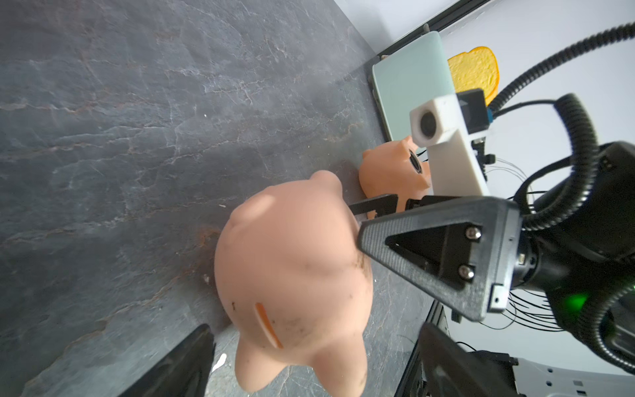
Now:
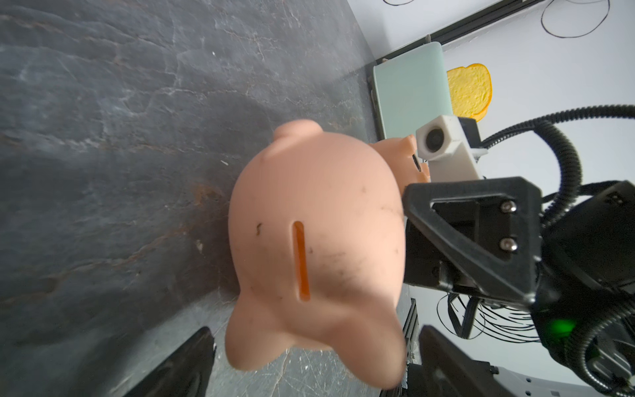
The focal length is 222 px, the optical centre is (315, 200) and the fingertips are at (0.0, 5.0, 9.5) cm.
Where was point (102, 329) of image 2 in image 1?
[139, 351]
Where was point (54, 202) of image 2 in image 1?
[99, 268]
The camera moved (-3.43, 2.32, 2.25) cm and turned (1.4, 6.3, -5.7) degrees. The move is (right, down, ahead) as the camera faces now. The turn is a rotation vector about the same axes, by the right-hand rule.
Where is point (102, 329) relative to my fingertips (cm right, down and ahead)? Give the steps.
In image 1: (139, 351)
Lens distortion: small
With the camera's turn undone = (139, 351) rotated by (-1.4, -6.3, 5.7) degrees = (75, 354)
Parallax in x = 75 - 102 = -27 px
Pixels from centre = 75 - 315 = -240 px
Depth = (focal length * move right - pixels from centre * move ahead) / parallax = (222 * (-3.43) - (-240) * 2.25) / (-27) = (-761.46 - (-540)) / (-27) = -221.46 / (-27) = 8.2 cm
Right of the camera: about -7.9 cm
Down from the camera: about 4.5 cm
Offset = (right, down, depth) - fingertips = (-7.9, 4.5, 8.2) - (0.0, 5.0, 9.5) = (-7.9, -0.5, -1.3) cm
Would the fingertips close on that exact spot? no
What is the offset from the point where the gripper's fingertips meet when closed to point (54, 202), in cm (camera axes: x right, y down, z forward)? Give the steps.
In image 1: (99, 268)
Lens distortion: small, but non-square pixels can throw off triangulation
Depth: about 8.0 cm
Right of the camera = (x - centre x) * depth / focal length = (54 - 315) * 8.0 / 222 = -9.4 cm
Down from the camera = (y - centre y) * depth / focal length = (202 - 200) * 8.0 / 222 = 0.1 cm
Offset = (right, down, depth) - fingertips = (-9.4, 0.1, 8.0) - (0.0, 5.0, 9.5) = (-9.4, -4.9, -1.5) cm
Would the fingertips close on that exact spot? no
